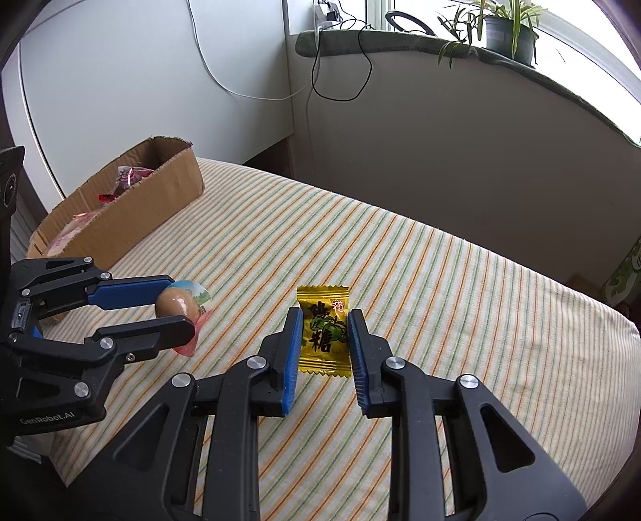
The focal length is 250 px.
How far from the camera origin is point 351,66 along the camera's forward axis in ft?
1.510

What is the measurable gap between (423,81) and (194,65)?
0.474 meters

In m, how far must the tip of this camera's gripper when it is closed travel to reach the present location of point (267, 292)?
0.062

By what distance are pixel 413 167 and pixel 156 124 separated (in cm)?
57.6

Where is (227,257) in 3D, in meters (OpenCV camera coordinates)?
(-0.081, 0.003, 0.200)

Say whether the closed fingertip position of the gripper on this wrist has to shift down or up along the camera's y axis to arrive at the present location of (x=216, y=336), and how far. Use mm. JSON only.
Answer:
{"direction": "down", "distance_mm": 21}

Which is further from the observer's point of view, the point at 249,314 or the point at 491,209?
the point at 491,209

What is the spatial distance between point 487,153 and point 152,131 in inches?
26.92

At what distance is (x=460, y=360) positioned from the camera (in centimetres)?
13.2

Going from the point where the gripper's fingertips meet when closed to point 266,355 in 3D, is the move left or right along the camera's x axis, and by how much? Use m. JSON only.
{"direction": "left", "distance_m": 0.022}

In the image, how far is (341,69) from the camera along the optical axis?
47.6cm

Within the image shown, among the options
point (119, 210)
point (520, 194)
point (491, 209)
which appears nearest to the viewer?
point (119, 210)

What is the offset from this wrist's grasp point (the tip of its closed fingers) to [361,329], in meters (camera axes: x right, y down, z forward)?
(0.016, -0.005, -0.029)

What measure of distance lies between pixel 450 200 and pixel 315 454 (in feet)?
1.977

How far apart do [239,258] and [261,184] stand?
0.356ft

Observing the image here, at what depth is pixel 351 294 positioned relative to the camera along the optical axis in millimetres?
172

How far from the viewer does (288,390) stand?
0.071 metres

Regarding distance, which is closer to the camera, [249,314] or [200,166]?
[249,314]

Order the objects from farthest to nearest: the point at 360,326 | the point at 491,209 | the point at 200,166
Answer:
the point at 491,209 → the point at 200,166 → the point at 360,326

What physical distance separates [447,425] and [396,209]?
0.655m

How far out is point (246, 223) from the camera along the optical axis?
8.92 inches

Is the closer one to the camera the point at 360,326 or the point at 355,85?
the point at 360,326

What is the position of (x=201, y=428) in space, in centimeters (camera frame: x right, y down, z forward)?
(-4.0, 5.7, 5.9)

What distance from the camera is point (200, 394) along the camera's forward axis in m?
0.064

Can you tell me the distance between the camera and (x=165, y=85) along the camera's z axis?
30.9cm

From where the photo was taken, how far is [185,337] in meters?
0.108

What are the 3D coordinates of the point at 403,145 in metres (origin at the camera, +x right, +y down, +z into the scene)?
(0.195, -0.258, 0.529)
